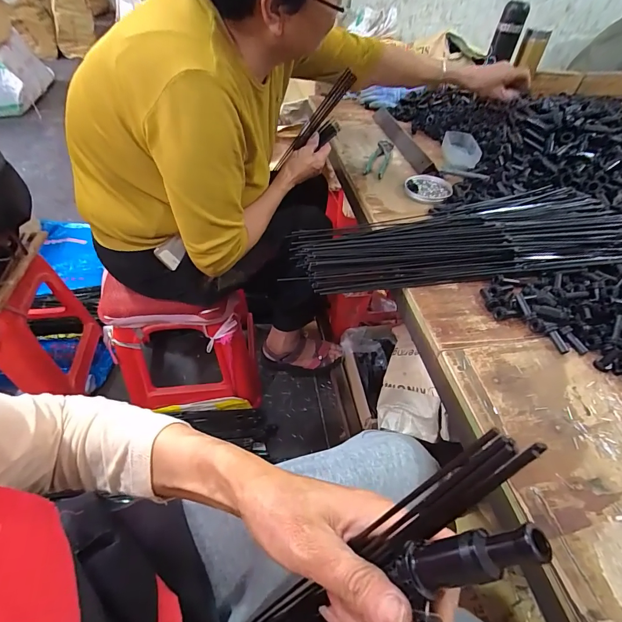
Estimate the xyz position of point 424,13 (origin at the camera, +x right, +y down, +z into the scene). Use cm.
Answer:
(65.7, -173.2, 215.1)

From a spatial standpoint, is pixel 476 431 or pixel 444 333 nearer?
pixel 476 431

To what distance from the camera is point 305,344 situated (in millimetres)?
1043

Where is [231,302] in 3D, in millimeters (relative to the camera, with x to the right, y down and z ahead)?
(-192, -22, 898)

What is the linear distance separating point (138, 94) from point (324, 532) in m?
0.57

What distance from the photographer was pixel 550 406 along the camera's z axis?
1.343 ft

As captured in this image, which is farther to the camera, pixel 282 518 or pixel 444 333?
pixel 444 333

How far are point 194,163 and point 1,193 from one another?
0.51m

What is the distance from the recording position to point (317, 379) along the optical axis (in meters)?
1.25

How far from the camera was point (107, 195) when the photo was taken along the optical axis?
0.65 m

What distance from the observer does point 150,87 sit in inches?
19.47

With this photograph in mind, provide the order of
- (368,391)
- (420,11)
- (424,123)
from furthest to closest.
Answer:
(420,11), (368,391), (424,123)

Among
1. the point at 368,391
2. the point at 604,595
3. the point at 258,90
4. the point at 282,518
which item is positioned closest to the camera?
the point at 282,518

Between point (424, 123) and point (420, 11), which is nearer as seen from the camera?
point (424, 123)

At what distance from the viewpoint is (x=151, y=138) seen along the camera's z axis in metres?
0.54

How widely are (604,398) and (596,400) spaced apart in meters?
0.01

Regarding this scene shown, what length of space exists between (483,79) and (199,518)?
36.43 inches

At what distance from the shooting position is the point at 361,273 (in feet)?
1.74

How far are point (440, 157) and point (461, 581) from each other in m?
0.82

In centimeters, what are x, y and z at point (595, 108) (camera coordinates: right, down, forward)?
(62.6, -44.4, 81.2)

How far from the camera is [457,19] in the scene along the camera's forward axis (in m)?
2.20

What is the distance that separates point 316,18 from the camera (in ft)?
1.72

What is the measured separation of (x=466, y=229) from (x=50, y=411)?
57.1 centimetres
